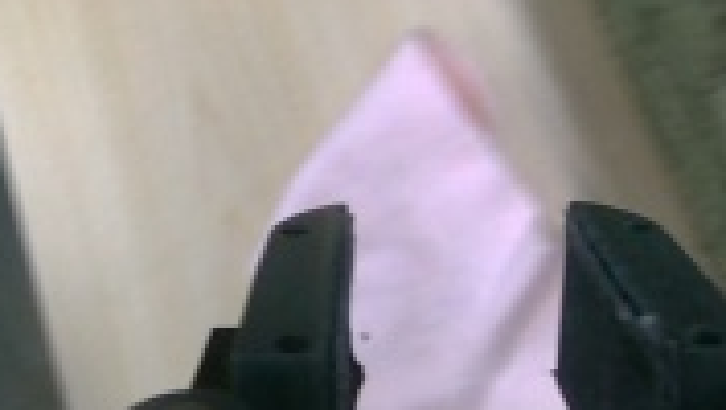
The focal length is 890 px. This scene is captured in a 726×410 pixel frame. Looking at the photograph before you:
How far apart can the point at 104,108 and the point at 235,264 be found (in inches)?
2.83

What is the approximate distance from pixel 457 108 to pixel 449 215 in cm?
3.2

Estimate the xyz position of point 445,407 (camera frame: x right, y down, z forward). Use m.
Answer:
(0.023, 0.058, 0.250)

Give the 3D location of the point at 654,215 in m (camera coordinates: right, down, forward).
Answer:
(0.080, 0.003, 0.244)

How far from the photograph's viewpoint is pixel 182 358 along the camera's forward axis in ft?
0.90

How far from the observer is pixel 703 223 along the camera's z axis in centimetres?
22.4

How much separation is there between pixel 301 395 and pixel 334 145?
0.20 meters

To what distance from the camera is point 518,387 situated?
246 millimetres

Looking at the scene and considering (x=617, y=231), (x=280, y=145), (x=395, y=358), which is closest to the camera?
(x=617, y=231)

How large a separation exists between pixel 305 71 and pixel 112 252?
3.32 inches

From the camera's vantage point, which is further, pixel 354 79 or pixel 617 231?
pixel 354 79

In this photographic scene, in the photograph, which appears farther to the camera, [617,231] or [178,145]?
[178,145]

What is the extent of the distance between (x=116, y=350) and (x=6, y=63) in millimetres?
109

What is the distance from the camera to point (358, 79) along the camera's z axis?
276 mm

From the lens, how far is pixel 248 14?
29.0 cm

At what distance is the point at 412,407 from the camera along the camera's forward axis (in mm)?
253

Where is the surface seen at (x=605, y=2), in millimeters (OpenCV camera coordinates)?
(67, -56, 246)

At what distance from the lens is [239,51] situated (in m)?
0.29

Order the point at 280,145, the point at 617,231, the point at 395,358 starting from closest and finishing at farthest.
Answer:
the point at 617,231, the point at 395,358, the point at 280,145

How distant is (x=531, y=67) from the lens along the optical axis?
0.26m

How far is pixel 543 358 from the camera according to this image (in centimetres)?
24.6

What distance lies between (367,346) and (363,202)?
43mm

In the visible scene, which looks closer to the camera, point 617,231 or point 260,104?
point 617,231
